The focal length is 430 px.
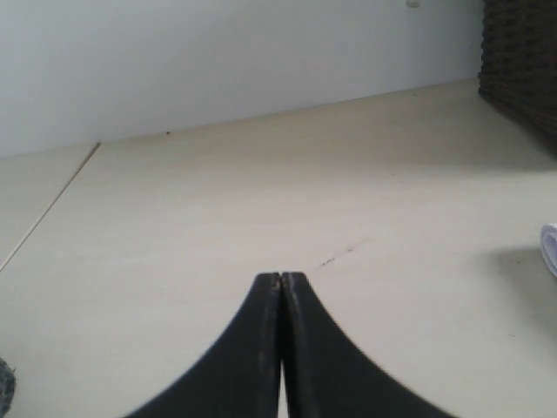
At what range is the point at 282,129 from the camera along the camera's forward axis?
621 mm

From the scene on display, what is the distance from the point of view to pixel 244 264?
39.0 cm

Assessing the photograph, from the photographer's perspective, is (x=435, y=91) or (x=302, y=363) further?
(x=435, y=91)

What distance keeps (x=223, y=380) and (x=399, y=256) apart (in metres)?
0.316

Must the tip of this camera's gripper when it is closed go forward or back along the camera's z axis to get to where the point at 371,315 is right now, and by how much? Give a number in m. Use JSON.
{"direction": "forward", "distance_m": 0.197}

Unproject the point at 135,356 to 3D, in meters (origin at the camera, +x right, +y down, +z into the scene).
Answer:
(-0.107, 0.126, 0.326)

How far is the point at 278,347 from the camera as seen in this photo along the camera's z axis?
0.093 metres

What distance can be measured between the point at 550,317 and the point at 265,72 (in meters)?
0.480

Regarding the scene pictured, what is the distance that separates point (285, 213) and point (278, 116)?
25.8cm

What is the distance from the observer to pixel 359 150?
1.730 feet

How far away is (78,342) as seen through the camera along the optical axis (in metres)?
0.348

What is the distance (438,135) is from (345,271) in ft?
0.833

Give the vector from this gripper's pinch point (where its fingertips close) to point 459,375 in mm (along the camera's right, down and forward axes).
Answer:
(111, 82, 146)

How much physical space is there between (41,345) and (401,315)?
0.944 ft

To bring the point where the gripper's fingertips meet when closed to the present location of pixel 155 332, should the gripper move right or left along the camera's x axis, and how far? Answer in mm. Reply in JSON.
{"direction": "left", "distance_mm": 98}

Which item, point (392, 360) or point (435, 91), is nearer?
point (392, 360)

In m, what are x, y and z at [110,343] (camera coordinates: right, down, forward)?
(-0.131, 0.121, 0.341)

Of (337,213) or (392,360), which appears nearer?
(392,360)

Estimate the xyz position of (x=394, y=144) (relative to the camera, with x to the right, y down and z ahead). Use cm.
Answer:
(14.4, -5.5, 52.4)

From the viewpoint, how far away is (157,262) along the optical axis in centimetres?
41.6

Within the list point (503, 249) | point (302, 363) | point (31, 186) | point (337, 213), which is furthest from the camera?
point (31, 186)

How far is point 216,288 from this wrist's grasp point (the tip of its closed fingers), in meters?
0.262

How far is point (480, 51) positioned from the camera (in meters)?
0.623

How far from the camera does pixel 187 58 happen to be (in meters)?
0.629

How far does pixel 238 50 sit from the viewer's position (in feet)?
2.040

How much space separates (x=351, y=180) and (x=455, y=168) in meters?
0.110

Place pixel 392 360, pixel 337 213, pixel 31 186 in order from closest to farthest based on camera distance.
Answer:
pixel 392 360 < pixel 337 213 < pixel 31 186
